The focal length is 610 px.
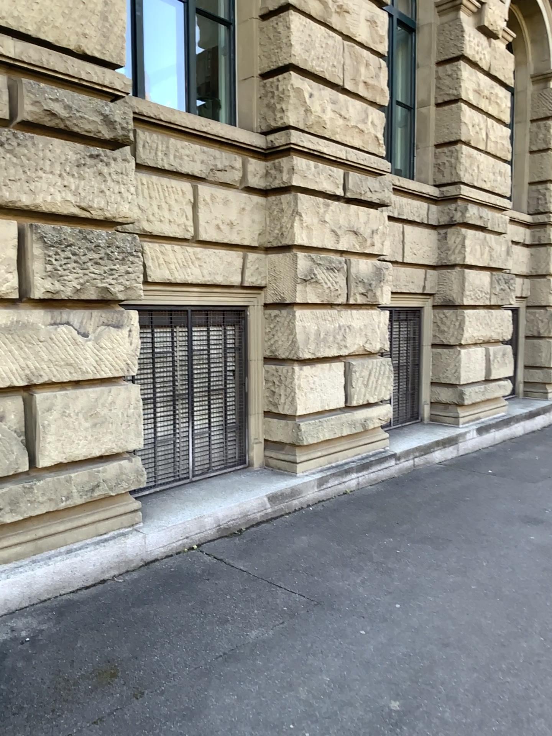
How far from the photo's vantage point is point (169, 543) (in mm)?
4184

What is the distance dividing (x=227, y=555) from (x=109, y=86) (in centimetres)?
321

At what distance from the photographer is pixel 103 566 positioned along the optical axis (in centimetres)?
384

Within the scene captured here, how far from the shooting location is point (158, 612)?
136 inches

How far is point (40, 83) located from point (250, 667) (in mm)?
3419

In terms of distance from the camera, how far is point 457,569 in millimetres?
4094

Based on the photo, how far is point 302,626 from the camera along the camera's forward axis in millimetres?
3334

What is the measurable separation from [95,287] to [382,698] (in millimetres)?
2763

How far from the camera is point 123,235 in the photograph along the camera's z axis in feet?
13.2

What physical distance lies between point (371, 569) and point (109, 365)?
7.24ft

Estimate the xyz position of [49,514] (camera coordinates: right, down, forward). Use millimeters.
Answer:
(-1376, 942, 3709)

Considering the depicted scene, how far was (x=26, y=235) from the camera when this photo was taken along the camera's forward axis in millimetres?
3580

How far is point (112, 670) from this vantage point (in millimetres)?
2898

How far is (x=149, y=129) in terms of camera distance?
15.0 ft

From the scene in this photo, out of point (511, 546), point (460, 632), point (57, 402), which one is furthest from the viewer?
point (511, 546)

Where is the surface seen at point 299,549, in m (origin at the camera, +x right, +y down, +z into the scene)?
(0.17, 1.37, 4.41)

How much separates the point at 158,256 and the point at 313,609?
2721 millimetres

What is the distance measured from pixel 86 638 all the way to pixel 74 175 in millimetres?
2635

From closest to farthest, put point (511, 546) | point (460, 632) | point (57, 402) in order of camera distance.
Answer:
point (460, 632)
point (57, 402)
point (511, 546)

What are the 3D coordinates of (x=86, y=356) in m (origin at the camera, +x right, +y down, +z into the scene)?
(-1.19, -0.02, 3.84)

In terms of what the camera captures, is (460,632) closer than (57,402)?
Yes
